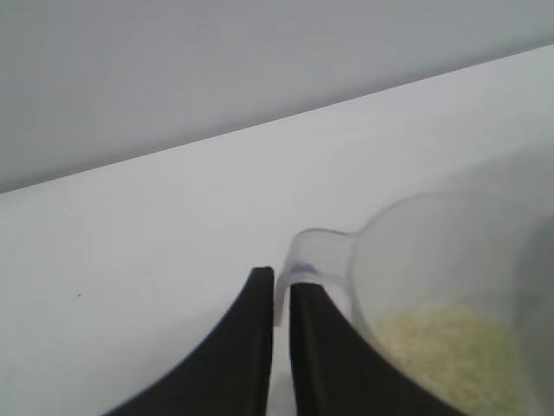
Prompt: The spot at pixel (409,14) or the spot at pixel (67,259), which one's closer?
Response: spot at pixel (67,259)

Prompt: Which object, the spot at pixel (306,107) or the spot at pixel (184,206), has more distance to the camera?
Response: spot at pixel (306,107)

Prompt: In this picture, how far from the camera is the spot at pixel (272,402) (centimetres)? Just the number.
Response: 16.4

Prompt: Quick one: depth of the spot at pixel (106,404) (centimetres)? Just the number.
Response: 16.8

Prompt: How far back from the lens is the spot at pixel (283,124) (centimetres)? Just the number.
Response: 33.8

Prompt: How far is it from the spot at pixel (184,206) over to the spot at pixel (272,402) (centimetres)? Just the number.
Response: 13.2

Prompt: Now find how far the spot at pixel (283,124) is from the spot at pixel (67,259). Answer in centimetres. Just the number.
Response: 17.6

